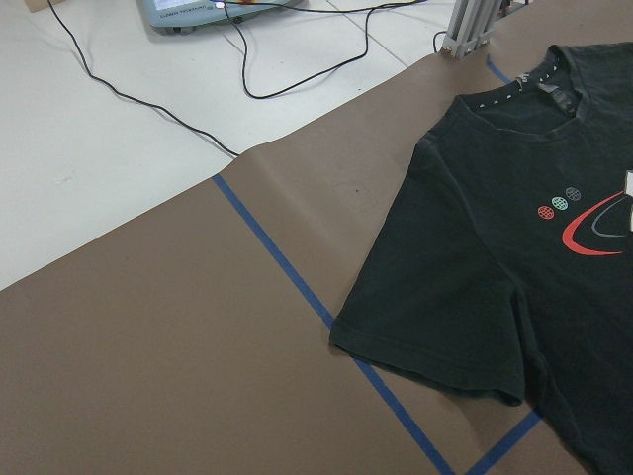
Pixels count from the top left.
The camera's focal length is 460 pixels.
How much more distant than point [342, 166] is point [578, 52]? In cm, please. Leave out the unit. 9.2
Verify: point [304, 264] has smaller depth from the camera than point [483, 424]. (yes/no) no
what's the real distance point [342, 166] to point [483, 424]
In cm, please. Leave out the unit. 30.9
Of the two, point [1, 184] and point [600, 394], which is closest to the camera? point [600, 394]
Can you measure point [166, 296] to point [600, 394]? In cm, please. Leave out the unit. 42.3
